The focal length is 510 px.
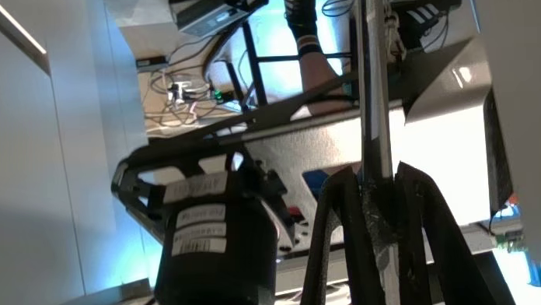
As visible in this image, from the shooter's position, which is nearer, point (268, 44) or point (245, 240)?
point (245, 240)

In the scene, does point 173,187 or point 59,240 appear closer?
point 173,187

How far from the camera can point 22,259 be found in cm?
54.1

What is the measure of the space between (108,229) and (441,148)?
707mm

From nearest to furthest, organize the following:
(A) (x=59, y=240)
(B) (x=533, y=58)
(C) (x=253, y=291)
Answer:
(B) (x=533, y=58) < (C) (x=253, y=291) < (A) (x=59, y=240)

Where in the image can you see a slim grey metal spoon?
(372, 78)

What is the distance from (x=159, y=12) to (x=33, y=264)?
1064mm

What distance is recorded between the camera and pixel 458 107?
0.298 metres

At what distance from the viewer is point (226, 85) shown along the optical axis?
2.036 m

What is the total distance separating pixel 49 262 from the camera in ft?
1.997

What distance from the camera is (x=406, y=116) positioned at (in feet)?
1.002

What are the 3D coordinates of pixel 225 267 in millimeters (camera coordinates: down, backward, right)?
(74, -328, -29)

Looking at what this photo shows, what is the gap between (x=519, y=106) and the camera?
16.4 centimetres

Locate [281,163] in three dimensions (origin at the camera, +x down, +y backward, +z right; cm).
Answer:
(0.8, -35.3, 0.8)

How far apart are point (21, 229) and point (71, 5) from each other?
22.59 inches

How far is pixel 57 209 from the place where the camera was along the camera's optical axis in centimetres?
67.8

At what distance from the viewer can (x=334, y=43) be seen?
5.307ft

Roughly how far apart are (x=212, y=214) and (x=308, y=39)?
118.5cm
